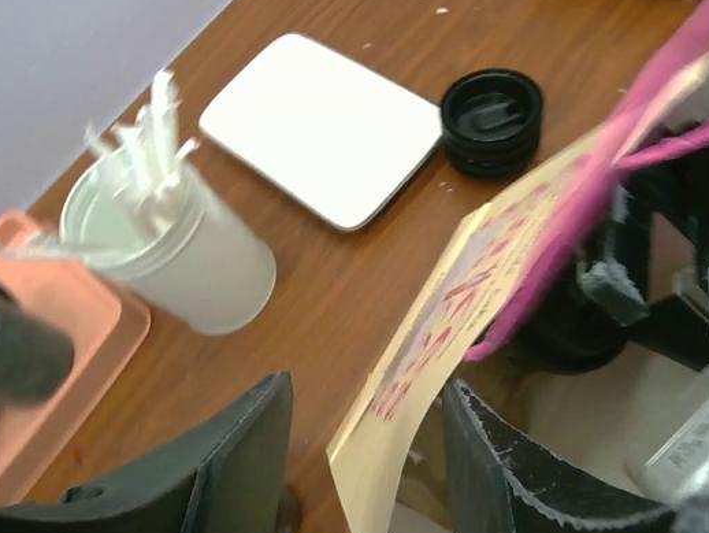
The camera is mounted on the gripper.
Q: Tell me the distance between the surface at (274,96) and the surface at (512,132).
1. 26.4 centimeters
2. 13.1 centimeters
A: 1
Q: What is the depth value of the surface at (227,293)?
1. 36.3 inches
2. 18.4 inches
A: 2
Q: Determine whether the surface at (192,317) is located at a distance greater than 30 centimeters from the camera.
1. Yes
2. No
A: 1
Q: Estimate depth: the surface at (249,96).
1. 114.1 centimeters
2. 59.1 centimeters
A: 2
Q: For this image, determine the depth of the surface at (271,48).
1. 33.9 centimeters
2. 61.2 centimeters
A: 2
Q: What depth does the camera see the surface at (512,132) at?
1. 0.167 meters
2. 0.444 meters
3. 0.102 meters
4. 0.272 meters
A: 2
